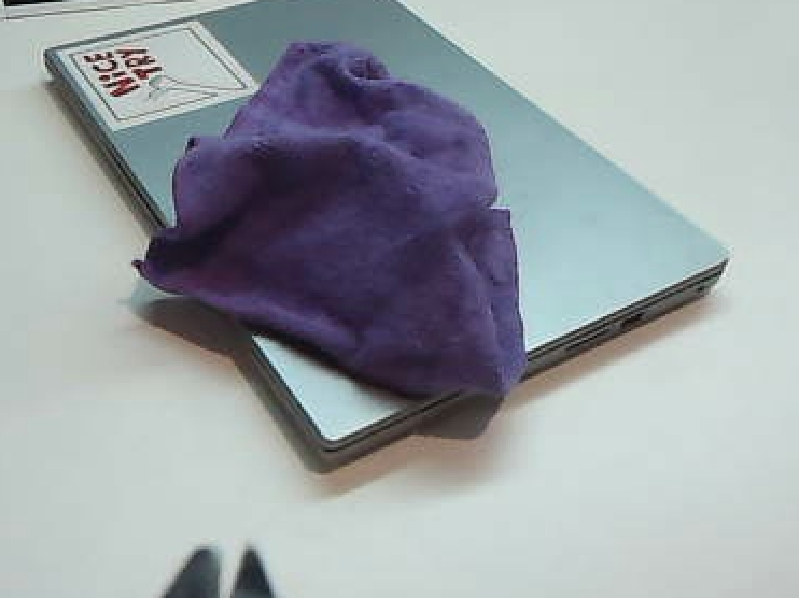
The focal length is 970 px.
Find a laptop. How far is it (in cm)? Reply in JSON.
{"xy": [612, 259], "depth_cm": 45.7}
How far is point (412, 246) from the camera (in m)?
0.38
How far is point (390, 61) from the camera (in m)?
0.59
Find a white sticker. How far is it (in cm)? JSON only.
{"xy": [158, 74], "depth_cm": 56.4}
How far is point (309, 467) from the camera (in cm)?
38.1
